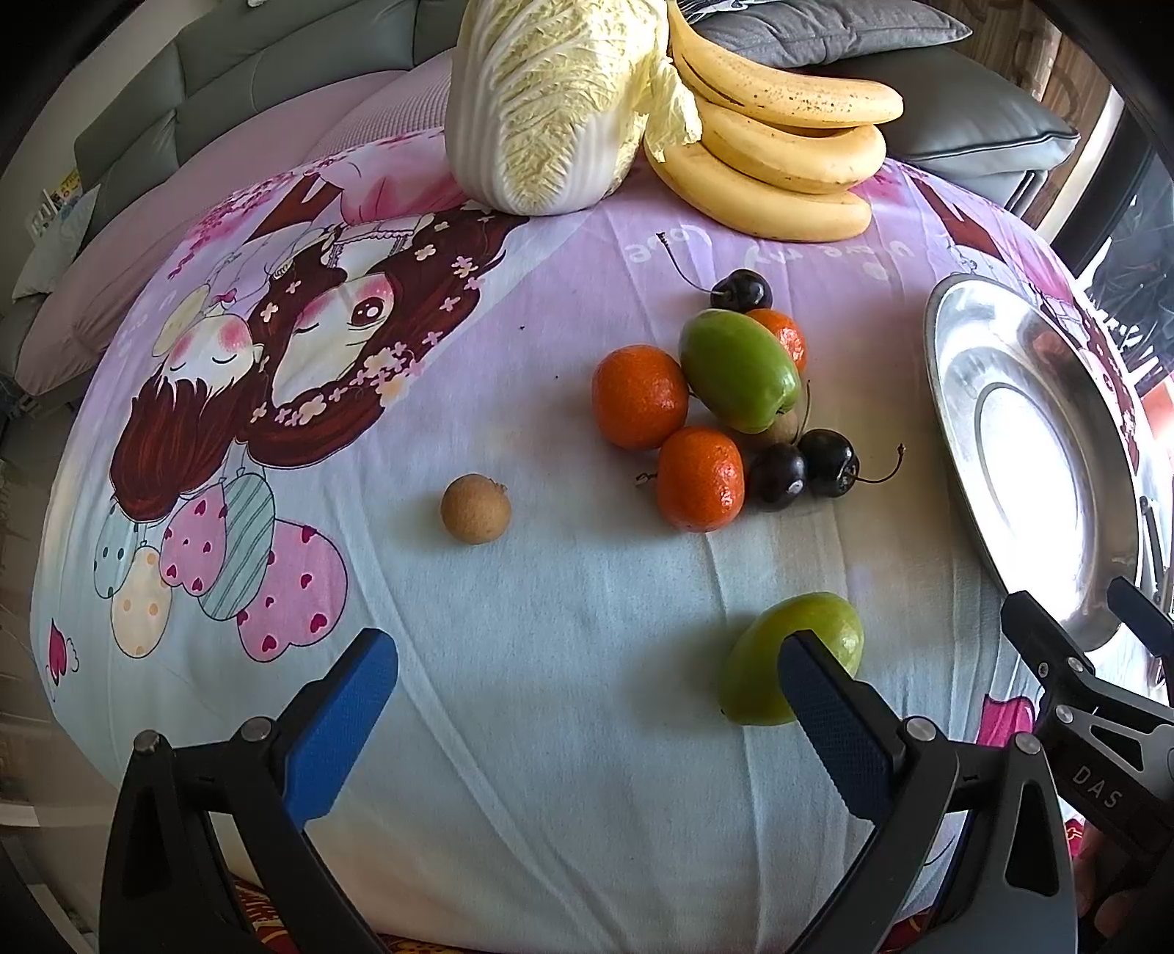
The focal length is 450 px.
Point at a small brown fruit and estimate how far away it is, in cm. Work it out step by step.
Location: (475, 505)
Endpoints: (444, 494), (507, 525)
Apparent size = sqrt((507 - 444)**2 + (525 - 494)**2) = 70 px
Real size ~ 2.5 cm
Distance = focal length * real size / apparent size = 450 * 2.5 / 70 = 16.1 cm
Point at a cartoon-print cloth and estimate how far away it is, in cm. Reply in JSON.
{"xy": [352, 339], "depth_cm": 20.8}
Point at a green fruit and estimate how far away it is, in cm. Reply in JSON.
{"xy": [743, 376], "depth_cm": 13.9}
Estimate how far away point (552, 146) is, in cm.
17.2
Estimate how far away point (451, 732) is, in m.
0.143
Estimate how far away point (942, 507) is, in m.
0.162
